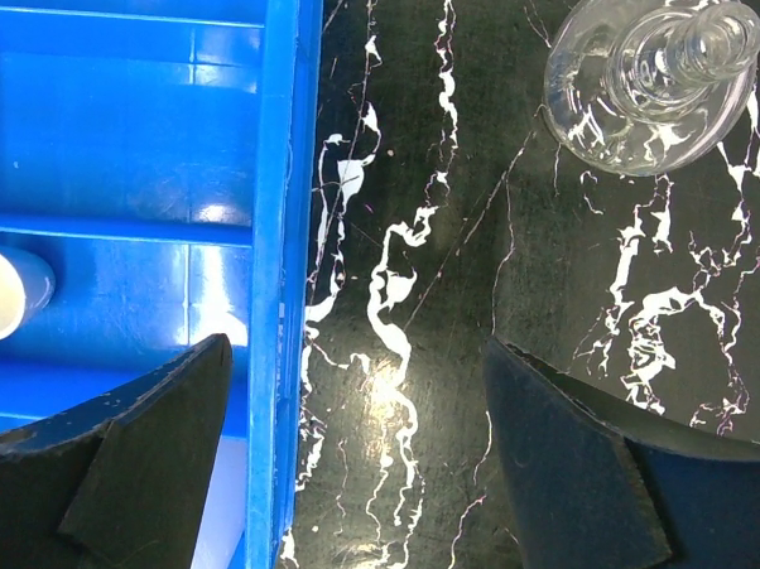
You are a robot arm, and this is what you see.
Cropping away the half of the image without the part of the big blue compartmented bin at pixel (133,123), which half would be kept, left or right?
left
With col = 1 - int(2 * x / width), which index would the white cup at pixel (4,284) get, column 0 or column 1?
column 1
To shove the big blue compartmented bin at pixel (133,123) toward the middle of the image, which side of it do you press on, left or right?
left
